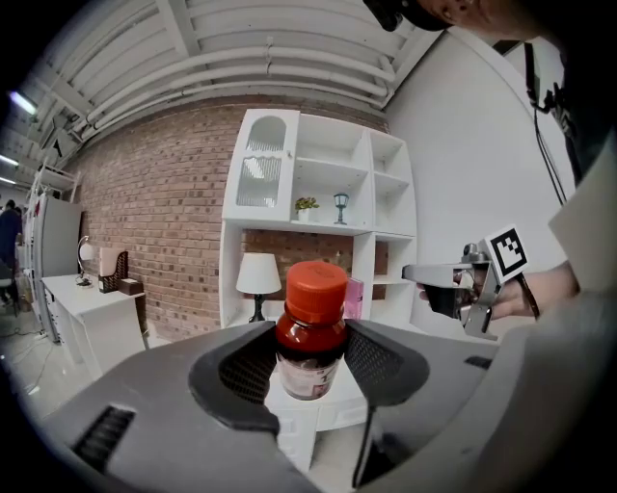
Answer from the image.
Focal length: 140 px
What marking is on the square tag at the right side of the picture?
The tag has a black-and-white blocky square pattern, like a printed marker code.

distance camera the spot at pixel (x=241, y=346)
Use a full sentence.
The scene depth at the spot at pixel (x=241, y=346) is 2.5 inches.

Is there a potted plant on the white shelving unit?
Yes, a small potted plant sits on one of the shelves.

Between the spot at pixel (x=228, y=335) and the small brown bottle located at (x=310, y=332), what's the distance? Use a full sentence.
A string stretched from the spot at pixel (x=228, y=335) to the small brown bottle located at (x=310, y=332) would measure 2.0 inches.

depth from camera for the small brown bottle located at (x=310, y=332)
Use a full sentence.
The z-distance from the camera to the small brown bottle located at (x=310, y=332) is 3.2 inches.

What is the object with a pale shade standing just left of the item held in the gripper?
A table lamp

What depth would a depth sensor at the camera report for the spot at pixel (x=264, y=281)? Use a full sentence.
The camera sees the spot at pixel (x=264, y=281) at a depth of 24.1 inches.

